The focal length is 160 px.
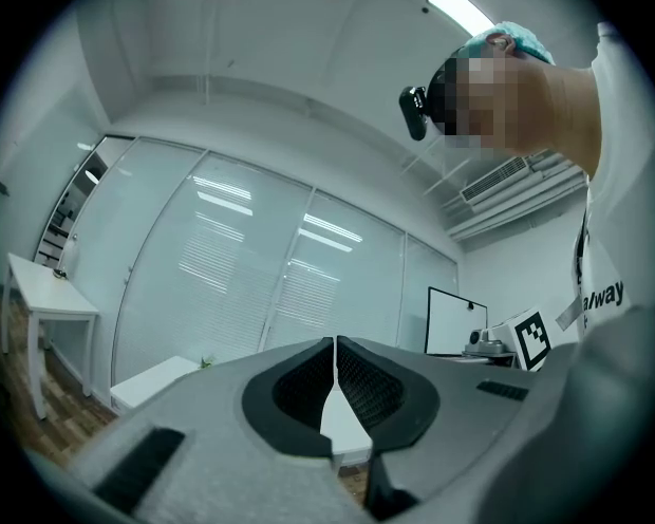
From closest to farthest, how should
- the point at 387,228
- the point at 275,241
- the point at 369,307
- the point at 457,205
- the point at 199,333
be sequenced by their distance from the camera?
the point at 199,333 → the point at 275,241 → the point at 369,307 → the point at 387,228 → the point at 457,205

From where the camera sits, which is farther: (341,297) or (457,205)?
(457,205)

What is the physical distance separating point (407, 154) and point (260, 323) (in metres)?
2.815

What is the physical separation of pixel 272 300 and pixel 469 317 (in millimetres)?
2003

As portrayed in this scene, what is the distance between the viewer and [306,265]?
4.111 ft

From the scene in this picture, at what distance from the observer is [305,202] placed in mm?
1408

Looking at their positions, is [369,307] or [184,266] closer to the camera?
[184,266]

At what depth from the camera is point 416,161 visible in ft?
6.478

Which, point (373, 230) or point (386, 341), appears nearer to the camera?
point (386, 341)

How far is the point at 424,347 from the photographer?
4.842 ft

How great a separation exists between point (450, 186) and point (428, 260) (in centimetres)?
143.5

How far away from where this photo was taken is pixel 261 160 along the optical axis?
132.0 cm

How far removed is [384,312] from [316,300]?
0.660 meters

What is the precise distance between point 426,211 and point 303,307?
7.195 ft

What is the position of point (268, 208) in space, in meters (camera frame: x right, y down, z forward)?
(-0.496, -0.451, 1.263)

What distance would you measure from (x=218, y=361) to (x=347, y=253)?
130.2 cm

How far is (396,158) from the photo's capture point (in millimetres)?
2087

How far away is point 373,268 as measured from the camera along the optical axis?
1.482 m

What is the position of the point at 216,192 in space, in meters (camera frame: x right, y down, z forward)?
(-0.936, -0.578, 1.113)

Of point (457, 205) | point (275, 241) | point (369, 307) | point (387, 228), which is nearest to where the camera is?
point (275, 241)

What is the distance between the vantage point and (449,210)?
2358 millimetres

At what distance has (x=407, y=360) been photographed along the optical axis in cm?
7.2

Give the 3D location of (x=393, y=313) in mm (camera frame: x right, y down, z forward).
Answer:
(634, 496, 1435)
